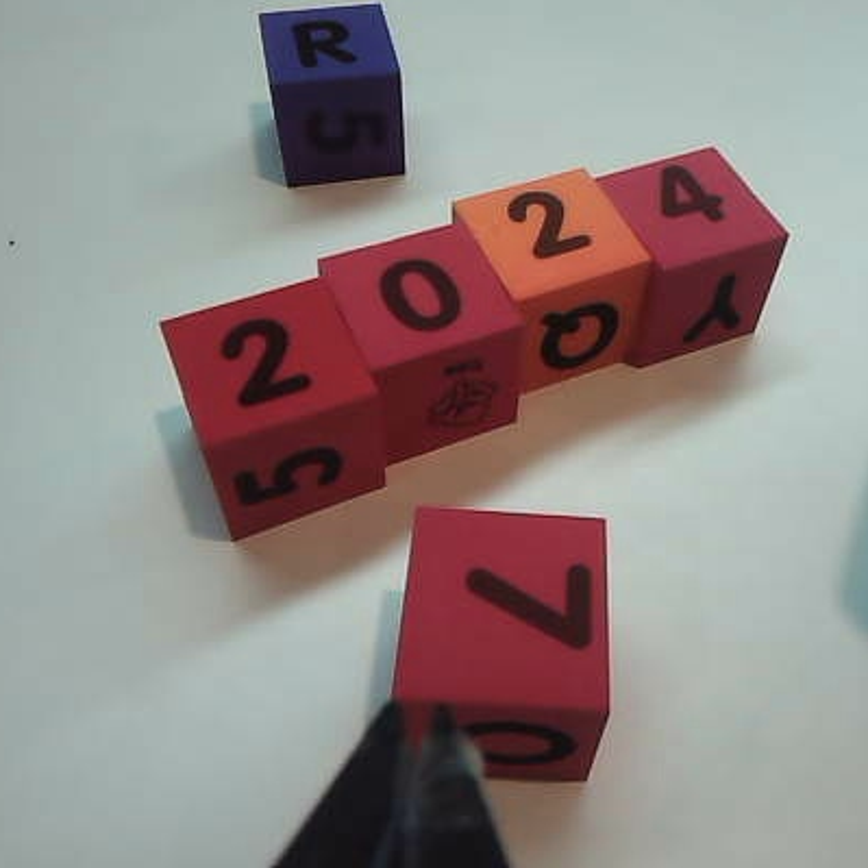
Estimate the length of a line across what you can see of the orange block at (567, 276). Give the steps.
Physical span ≈ 7.0 cm
Edges: (530, 183), (604, 367)
Span in pixels = √((604 − 530)² + (367 − 183)²) = 198 px
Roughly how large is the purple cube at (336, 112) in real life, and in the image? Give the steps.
Physical span ≈ 7.0 cm
Edges: (325, 8), (344, 181)
Span in pixels = √((344 − 325)² + (181 − 8)²) = 174 px
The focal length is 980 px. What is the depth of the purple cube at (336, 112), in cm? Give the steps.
Depth = focal length × physical span ÷ span in pixels = 980 × 7.0 ÷ 174 = 39.4 cm
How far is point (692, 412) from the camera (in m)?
0.343
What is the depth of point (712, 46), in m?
0.494
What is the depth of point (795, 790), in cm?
26.2
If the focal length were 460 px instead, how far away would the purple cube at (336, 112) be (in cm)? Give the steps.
Depth = focal length × physical span ÷ span in pixels = 460 × 7.0 ÷ 174 = 18.5 cm
